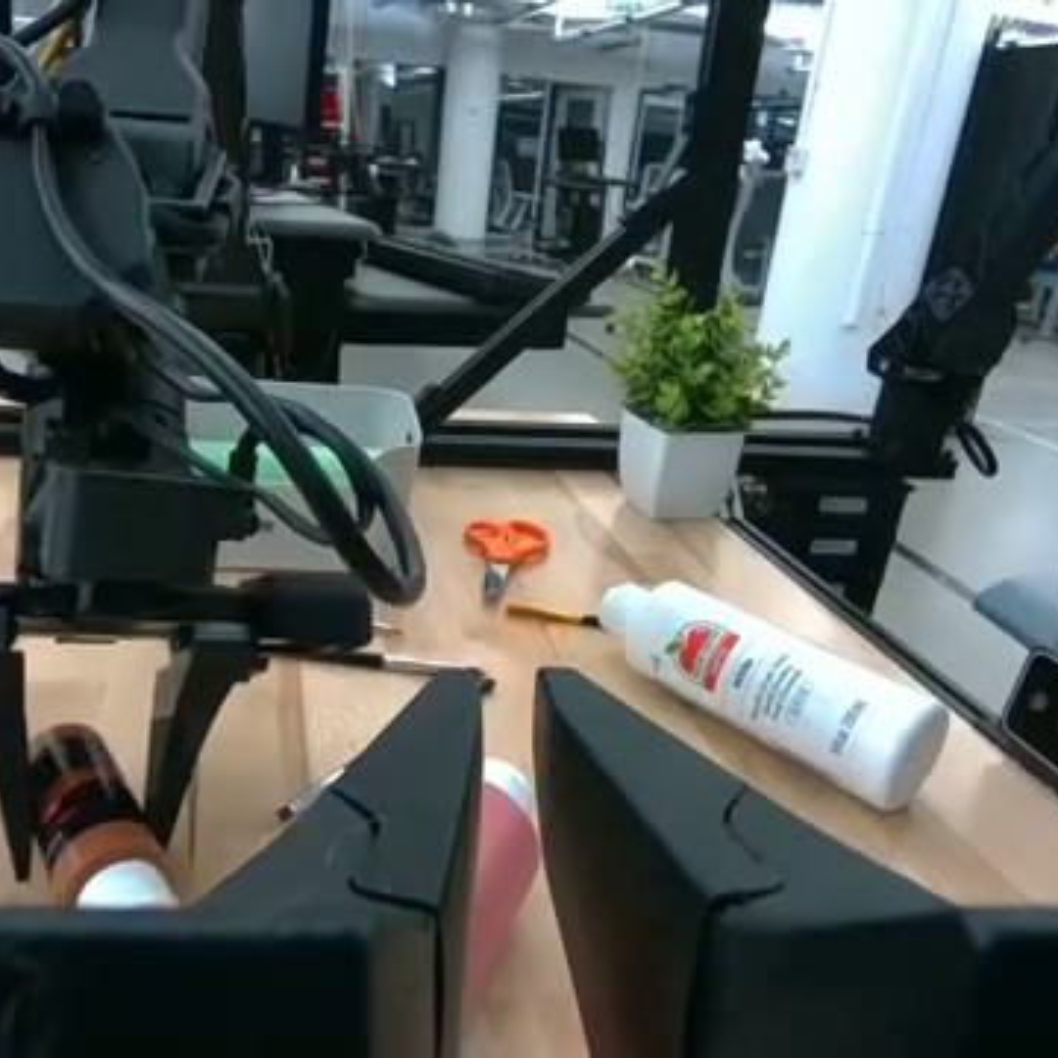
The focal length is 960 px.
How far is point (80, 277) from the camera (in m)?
0.233
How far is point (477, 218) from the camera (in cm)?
379.8
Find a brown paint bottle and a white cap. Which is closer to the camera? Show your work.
Brown paint bottle: at (104, 856), depth ≈ 27.0 cm
White cap: at (627, 598), depth ≈ 45.8 cm
Compare the depths: 27.0 < 45.8
Answer: brown paint bottle
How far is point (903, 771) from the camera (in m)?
0.350
